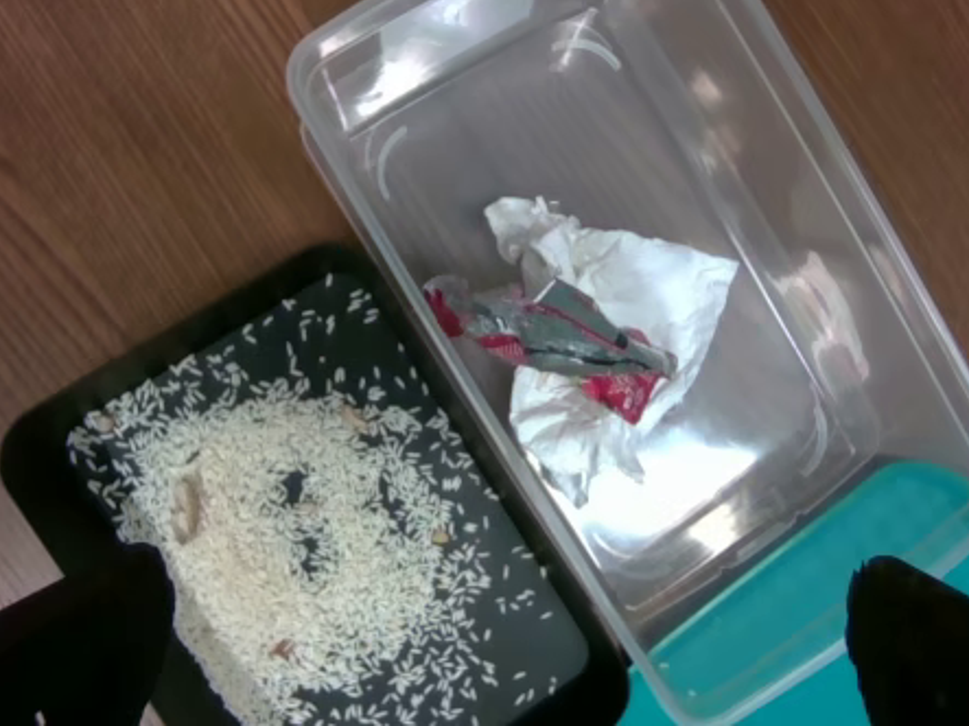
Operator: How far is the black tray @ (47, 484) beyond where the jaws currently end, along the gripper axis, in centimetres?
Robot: The black tray @ (47, 484): 20.0 cm.
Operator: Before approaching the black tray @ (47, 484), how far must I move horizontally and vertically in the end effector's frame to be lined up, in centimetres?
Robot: Move the gripper 22.4 cm to the left and 14.0 cm down.
